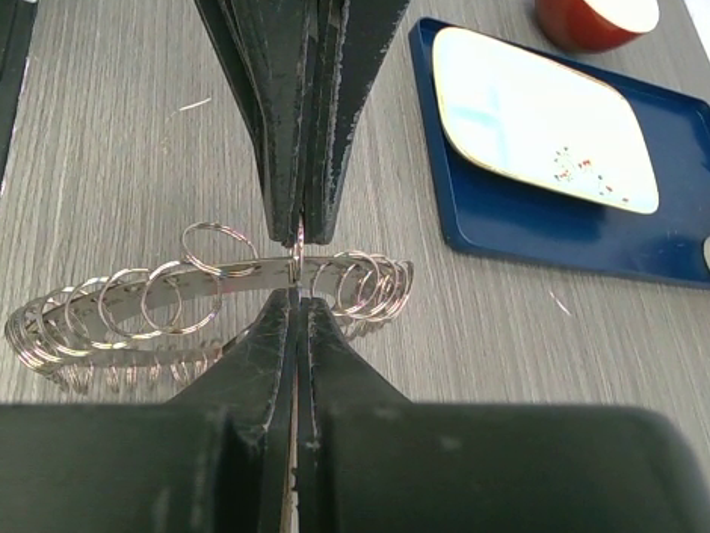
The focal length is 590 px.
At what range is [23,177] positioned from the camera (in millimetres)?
297

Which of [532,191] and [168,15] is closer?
[168,15]

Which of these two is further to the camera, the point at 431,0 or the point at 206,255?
the point at 431,0

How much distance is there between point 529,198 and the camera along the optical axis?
46.7 cm

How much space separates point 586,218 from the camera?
1.609 feet

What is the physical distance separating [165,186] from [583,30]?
0.398 meters

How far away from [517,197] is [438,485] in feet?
1.477

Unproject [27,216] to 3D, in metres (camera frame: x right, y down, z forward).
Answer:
(-0.169, -0.026, 0.291)

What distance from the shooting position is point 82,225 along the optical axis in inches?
11.90

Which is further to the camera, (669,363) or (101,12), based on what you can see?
(669,363)

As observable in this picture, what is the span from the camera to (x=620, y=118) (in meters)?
0.528

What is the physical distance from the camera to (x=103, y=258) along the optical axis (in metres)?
0.301

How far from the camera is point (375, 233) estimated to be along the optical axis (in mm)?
389

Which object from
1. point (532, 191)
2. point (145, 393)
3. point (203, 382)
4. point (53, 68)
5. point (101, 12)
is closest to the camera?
point (203, 382)

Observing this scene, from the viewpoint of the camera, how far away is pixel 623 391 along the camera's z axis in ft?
1.438

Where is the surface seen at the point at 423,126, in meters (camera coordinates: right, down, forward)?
(0.051, -0.106, 0.447)

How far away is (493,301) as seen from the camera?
1.359ft

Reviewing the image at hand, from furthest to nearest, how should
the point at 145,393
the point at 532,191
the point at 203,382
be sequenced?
1. the point at 532,191
2. the point at 145,393
3. the point at 203,382

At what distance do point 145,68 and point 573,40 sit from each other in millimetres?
386

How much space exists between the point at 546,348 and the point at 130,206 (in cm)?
28.9

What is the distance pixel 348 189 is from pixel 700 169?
0.399 m

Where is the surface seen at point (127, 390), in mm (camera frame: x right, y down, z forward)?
(-110, 60, 280)

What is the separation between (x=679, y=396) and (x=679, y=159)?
24.6cm
